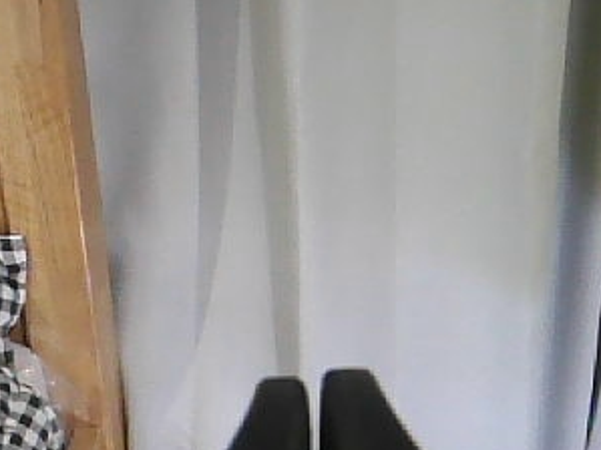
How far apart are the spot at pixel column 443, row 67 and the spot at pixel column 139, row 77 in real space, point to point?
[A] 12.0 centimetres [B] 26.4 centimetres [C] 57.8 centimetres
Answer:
[B] 26.4 centimetres
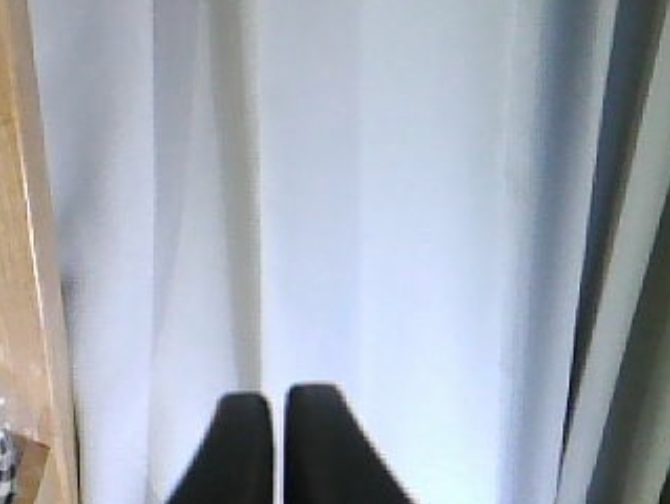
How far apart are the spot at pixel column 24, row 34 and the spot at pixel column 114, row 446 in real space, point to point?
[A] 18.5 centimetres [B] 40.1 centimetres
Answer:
[B] 40.1 centimetres
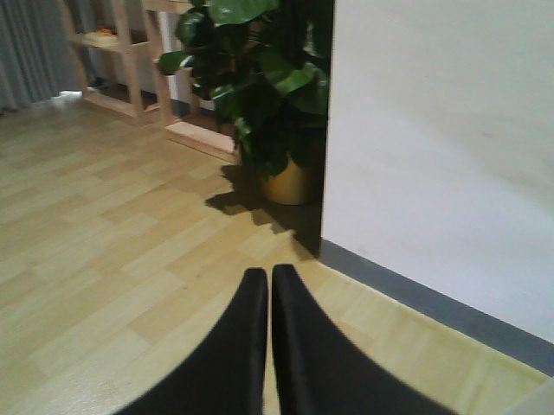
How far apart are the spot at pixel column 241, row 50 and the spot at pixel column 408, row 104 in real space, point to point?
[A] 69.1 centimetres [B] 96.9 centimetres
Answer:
[A] 69.1 centimetres
